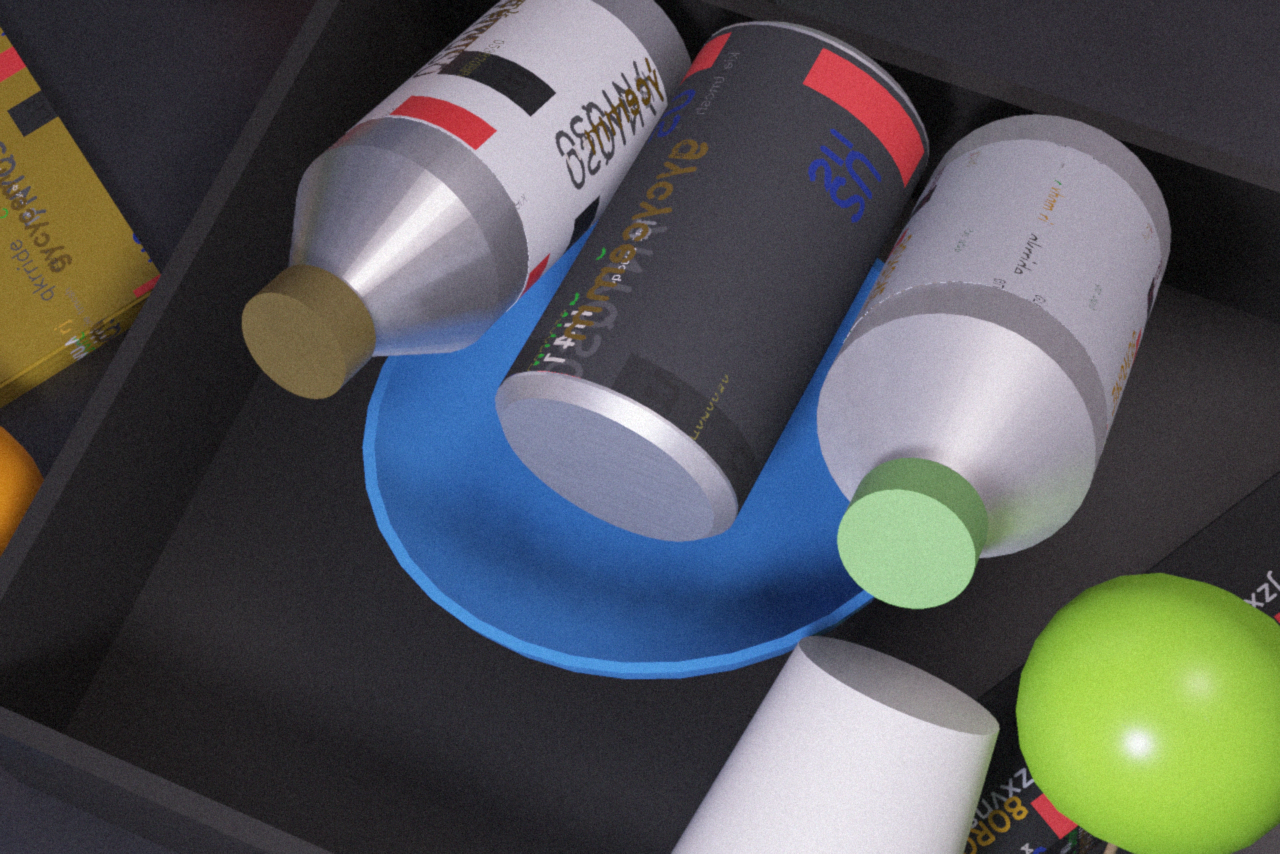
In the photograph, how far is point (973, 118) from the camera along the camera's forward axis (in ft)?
2.401

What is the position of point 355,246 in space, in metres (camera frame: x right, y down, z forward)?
(-0.068, -0.043, 0.660)

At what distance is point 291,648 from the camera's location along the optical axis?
0.758 meters

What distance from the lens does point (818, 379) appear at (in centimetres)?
74.0

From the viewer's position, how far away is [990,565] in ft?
2.435

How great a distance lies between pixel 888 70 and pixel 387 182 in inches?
5.76

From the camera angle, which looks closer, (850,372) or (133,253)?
(850,372)

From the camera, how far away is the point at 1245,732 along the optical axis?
613 millimetres

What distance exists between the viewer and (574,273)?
0.673m

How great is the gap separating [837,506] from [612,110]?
0.118 metres

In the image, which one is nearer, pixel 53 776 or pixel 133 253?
pixel 53 776

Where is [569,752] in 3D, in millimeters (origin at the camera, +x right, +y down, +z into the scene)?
(-19, 87, 736)

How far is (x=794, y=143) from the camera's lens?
2.214 feet

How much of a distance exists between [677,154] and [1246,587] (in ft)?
0.590

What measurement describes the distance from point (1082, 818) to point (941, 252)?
134mm

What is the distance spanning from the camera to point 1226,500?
74.1 cm

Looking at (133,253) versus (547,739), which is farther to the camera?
(133,253)
